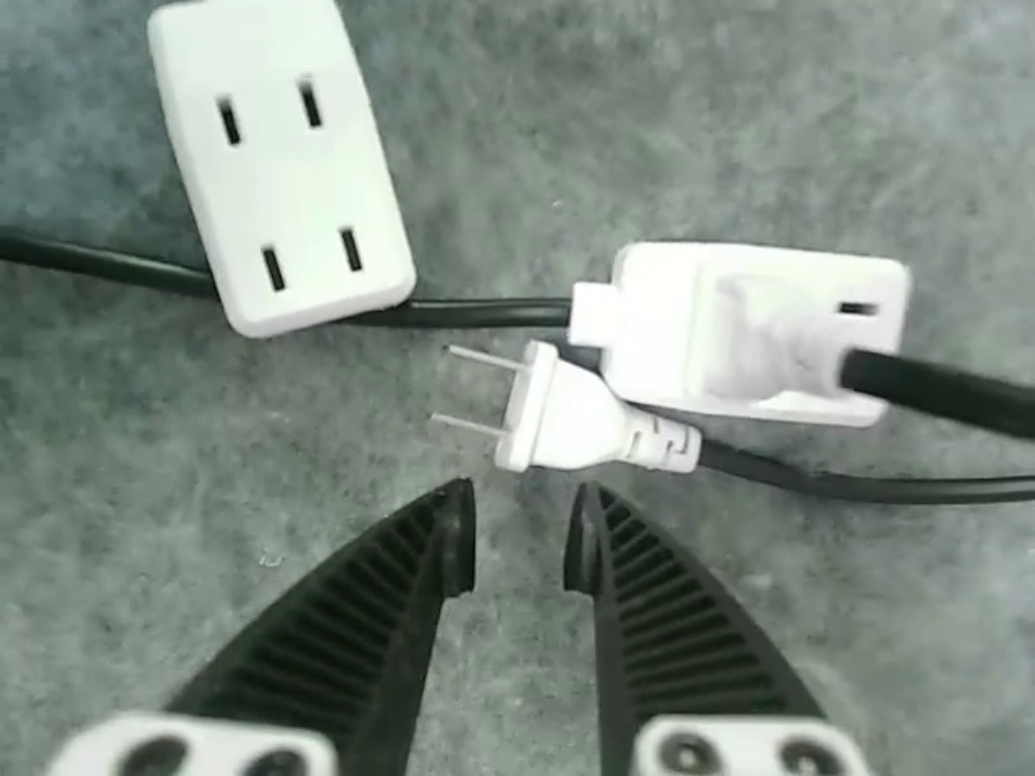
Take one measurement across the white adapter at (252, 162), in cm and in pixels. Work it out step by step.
True span ≈ 2.9 cm
Endpoints: (185, 181), (375, 129)
Apparent span = √((375 − 185)² + (181 − 129)²) = 197 px
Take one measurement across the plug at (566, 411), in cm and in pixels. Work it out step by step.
True span ≈ 1.9 cm
Endpoints: (566, 362), (566, 469)
Apparent span = 469 − 362 = 107 px
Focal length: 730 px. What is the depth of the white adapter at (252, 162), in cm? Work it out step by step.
Depth = focal length × true span ÷ apparent span = 730 × 2.9 ÷ 197 = 10.7 cm
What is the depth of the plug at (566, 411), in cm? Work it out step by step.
Depth = focal length × true span ÷ apparent span = 730 × 1.9 ÷ 107 = 13.0 cm
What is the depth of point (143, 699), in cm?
14.7
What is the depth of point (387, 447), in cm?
14.1
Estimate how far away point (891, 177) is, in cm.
14.1
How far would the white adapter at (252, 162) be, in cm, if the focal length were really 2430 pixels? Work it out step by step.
Depth = focal length × true span ÷ apparent span = 2430 × 2.9 ÷ 197 = 35.8 cm
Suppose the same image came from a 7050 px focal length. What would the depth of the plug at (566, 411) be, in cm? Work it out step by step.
Depth = focal length × true span ÷ apparent span = 7050 × 1.9 ÷ 107 = 125.2 cm
